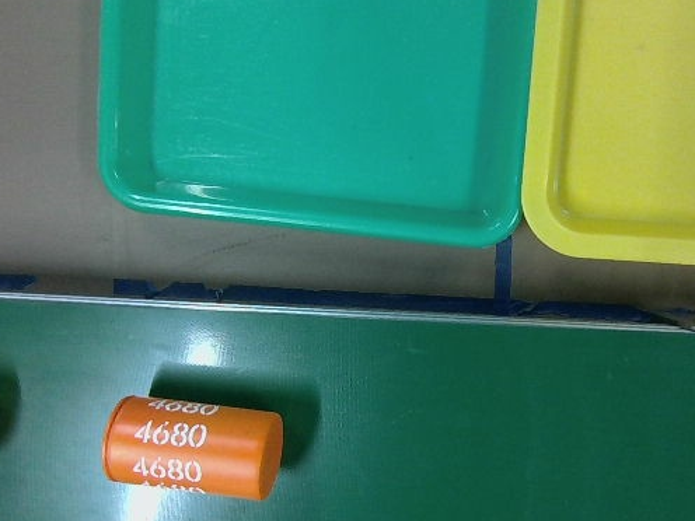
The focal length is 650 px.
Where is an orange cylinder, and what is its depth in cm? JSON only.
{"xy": [178, 444], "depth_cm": 32.4}
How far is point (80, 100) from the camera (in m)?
0.40
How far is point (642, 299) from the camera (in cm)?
40.7
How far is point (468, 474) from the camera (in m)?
0.35
